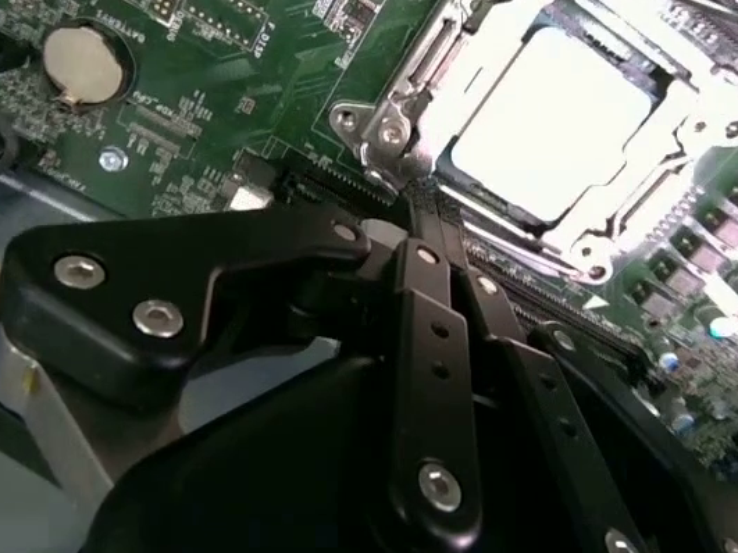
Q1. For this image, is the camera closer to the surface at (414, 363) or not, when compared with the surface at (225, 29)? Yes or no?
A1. Yes

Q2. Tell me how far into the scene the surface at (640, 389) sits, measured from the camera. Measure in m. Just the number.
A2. 0.188

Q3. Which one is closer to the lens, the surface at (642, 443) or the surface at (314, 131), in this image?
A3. surface at (642, 443)

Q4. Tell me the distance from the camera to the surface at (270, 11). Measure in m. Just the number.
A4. 0.139

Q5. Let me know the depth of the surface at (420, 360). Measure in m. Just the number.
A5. 0.082

